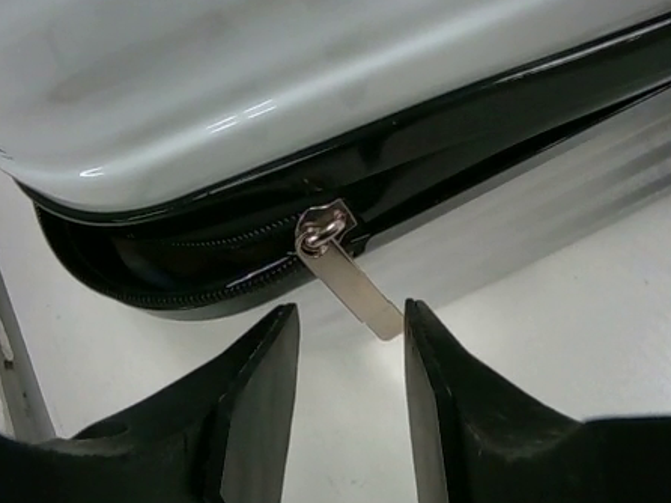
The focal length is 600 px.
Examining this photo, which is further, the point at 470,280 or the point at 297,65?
the point at 470,280

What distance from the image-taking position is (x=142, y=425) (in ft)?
0.256

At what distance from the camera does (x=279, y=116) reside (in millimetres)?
135

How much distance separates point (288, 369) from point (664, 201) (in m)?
0.187

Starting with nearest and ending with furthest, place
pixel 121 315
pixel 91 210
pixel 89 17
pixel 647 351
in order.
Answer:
pixel 89 17, pixel 91 210, pixel 647 351, pixel 121 315

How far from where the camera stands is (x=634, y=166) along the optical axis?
0.239 metres

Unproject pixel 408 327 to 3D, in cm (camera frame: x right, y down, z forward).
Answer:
(1.6, 1.6, 12.8)

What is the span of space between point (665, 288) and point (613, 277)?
20mm

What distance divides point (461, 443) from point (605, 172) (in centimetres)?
20.7

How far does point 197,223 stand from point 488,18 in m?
0.087

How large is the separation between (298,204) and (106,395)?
21.8 cm

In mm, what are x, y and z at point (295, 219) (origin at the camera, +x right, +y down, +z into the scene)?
(-10, -9, 157)

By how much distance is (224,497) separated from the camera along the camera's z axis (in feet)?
0.252

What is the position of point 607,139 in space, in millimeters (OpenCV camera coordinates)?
(113, -47, 240)

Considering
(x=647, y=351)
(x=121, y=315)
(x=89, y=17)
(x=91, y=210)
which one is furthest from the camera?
(x=121, y=315)

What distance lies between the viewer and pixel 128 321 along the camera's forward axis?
33.1 centimetres

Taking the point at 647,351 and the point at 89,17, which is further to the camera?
the point at 647,351

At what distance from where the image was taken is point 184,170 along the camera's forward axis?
0.466 ft

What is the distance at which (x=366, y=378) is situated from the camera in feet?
0.870

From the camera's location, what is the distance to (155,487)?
54 mm

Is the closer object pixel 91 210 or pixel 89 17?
pixel 89 17

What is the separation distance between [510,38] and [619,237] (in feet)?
0.464

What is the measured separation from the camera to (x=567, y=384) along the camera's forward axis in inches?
9.06
